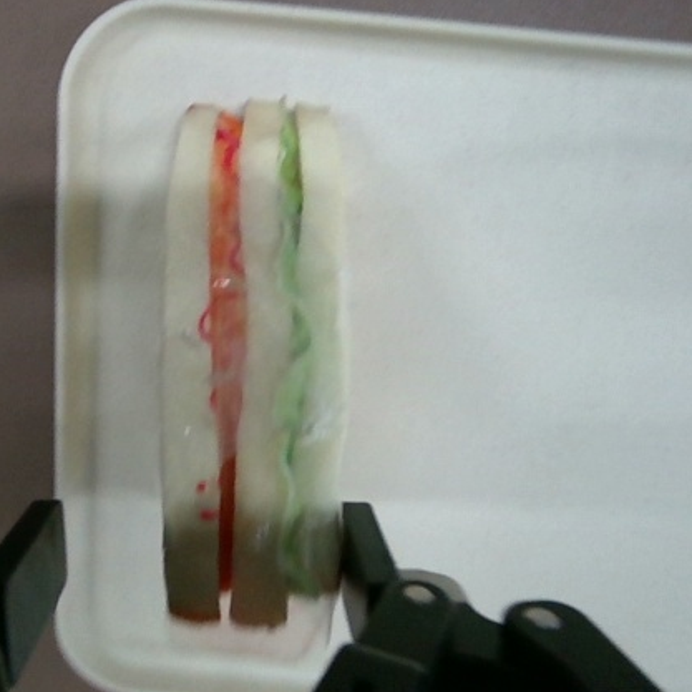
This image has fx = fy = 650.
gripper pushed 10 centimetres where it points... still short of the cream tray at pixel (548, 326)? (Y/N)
N.
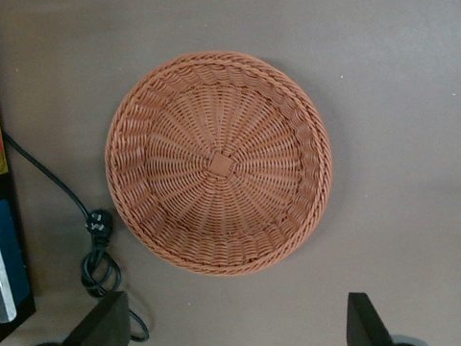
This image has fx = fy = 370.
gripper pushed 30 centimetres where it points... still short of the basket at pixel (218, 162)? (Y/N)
Y.
